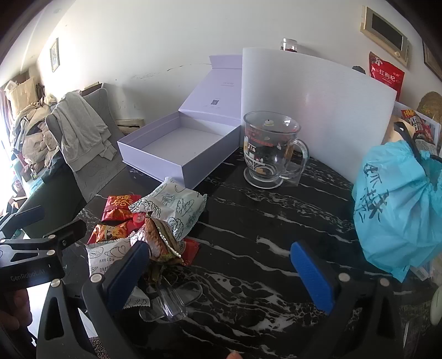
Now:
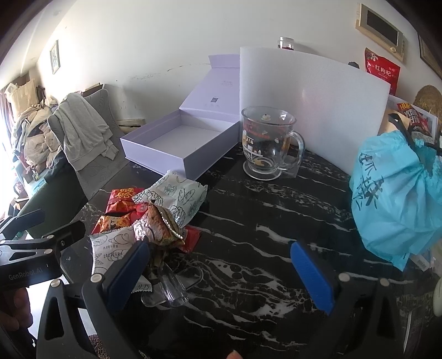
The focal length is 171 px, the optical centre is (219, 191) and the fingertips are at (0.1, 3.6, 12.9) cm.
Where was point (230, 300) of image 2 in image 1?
[230, 314]
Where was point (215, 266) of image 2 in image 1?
[214, 280]
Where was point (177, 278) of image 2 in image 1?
[175, 293]
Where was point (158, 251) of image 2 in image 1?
[156, 265]
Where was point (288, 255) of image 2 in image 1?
[289, 266]
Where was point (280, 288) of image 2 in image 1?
[280, 302]
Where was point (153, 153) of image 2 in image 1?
[150, 158]
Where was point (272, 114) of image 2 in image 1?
[275, 120]
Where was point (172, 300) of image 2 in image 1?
[171, 316]
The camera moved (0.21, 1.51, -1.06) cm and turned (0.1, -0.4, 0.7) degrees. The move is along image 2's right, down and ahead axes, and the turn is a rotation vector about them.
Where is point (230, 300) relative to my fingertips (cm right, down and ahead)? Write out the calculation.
In image 1: (230, 314)
Lens distortion: too large to triangulate
Estimated depth ≈ 16.6 cm
Right of the camera ≈ 1.3 cm
Down from the camera ≈ 12.5 cm
Offset = (right, down, depth) - fingertips = (1.3, 12.5, 16.6) - (0.1, 3.6, 12.9) = (1.2, 8.9, 3.7) cm
Would the fingertips close on that exact spot? no
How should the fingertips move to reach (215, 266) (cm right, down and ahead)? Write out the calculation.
In image 1: (214, 280)
Lens distortion: too large to triangulate
Estimated depth ≈ 19.8 cm
Right of the camera ≈ -0.5 cm
Down from the camera ≈ 9.4 cm
Offset = (right, down, depth) - fingertips = (-0.5, 9.4, 19.8) - (0.1, 3.6, 12.9) = (-0.6, 5.8, 6.9) cm
Would the fingertips close on that exact spot? no
